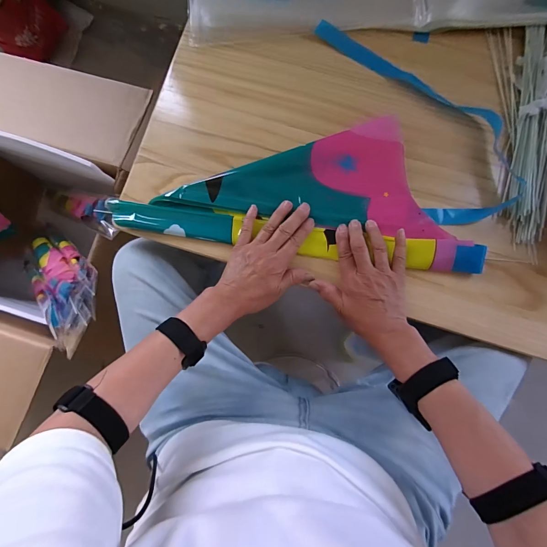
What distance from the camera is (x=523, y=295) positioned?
438 millimetres

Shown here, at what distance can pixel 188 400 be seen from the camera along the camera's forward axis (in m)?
0.42

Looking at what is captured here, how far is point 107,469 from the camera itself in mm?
245

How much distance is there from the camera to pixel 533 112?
0.44 meters

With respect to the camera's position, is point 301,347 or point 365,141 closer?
point 365,141

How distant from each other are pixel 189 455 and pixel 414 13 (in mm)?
702

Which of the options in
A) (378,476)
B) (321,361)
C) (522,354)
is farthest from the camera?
(321,361)

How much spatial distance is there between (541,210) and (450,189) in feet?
0.39

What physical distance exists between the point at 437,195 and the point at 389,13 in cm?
30.5

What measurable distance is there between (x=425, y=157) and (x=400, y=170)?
2.07 inches

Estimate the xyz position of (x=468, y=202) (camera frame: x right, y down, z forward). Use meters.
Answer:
(0.283, -0.103, 0.451)

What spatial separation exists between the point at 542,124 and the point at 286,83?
0.39 metres

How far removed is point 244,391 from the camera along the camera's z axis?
0.44 m

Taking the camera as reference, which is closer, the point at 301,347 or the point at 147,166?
the point at 147,166

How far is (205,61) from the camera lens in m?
0.50

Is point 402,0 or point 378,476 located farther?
point 402,0

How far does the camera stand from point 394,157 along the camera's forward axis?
0.44 meters

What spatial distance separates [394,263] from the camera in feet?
1.39

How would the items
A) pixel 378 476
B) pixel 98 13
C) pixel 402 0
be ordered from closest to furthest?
pixel 378 476
pixel 402 0
pixel 98 13

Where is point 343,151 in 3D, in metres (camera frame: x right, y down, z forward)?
(0.101, -0.177, 0.448)

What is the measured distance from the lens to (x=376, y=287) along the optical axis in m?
0.41

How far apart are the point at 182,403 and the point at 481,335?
16.60 inches

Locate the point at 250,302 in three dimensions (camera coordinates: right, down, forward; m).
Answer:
(-0.030, 0.038, 0.405)
